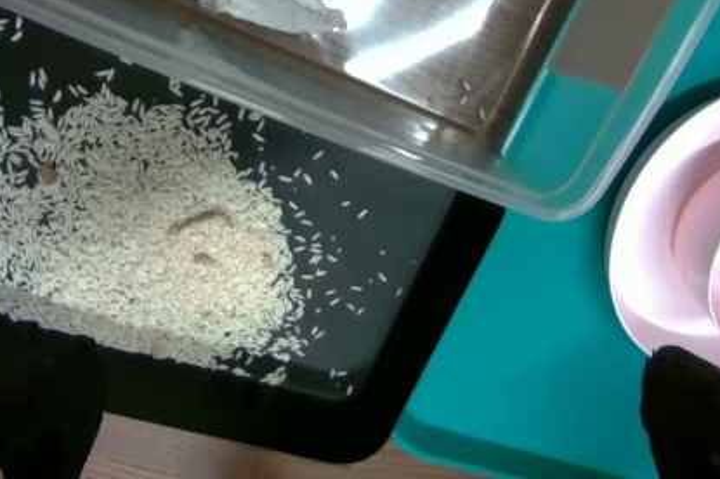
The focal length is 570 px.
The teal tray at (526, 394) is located 30.8 centimetres from the end effector's fingertips.
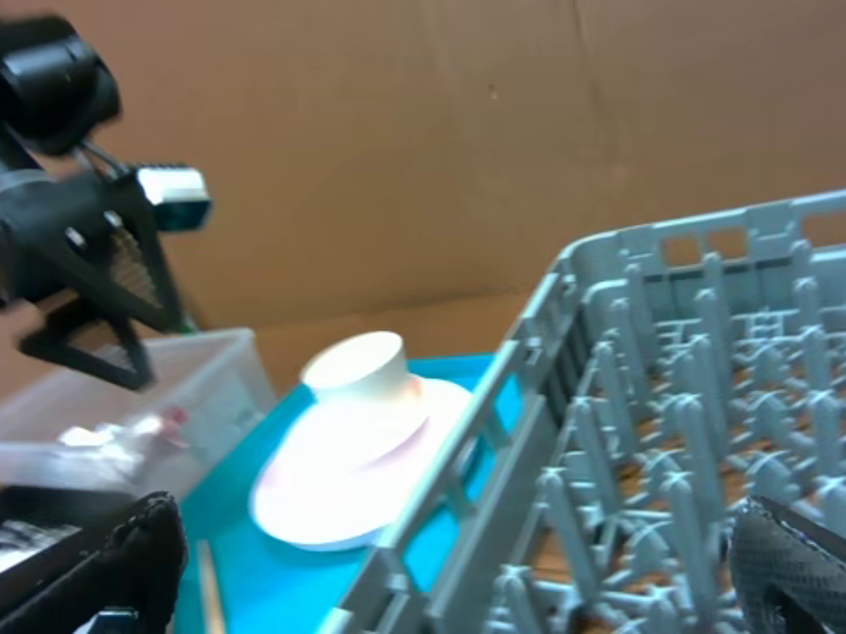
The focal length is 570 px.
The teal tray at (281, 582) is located 33.5 centimetres from the end effector's fingertips.
